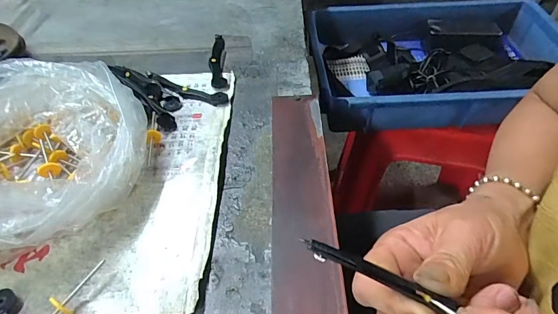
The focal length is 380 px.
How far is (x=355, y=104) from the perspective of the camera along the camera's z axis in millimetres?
553

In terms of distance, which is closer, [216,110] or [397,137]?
[216,110]

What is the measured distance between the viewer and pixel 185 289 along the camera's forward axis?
0.844 feet

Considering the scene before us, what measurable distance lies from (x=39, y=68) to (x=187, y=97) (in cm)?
13.4

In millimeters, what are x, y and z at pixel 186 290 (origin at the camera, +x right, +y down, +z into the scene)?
(-63, 91, 257)

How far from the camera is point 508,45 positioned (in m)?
0.743

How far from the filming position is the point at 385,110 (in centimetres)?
56.4

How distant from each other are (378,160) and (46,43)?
0.534 m

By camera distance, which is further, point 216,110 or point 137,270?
point 216,110

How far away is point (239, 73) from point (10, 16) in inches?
14.70

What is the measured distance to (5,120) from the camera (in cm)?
34.0

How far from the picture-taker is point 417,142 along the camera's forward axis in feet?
2.079

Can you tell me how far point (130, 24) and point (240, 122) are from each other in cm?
26.2

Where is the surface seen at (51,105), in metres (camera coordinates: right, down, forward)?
(-0.209, -0.047, 0.345)

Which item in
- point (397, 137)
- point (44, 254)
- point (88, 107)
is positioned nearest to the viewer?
point (44, 254)

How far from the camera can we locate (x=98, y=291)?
0.859 feet

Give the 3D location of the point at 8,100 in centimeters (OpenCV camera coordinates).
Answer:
(-24.1, -5.0, 33.4)

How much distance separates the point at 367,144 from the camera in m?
0.665

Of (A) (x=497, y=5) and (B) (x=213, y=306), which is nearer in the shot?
(B) (x=213, y=306)

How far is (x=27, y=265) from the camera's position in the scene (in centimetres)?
27.5

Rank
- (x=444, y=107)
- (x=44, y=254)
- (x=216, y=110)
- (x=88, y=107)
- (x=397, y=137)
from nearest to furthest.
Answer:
1. (x=44, y=254)
2. (x=88, y=107)
3. (x=216, y=110)
4. (x=444, y=107)
5. (x=397, y=137)

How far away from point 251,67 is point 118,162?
207 millimetres

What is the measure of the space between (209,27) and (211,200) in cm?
29.1
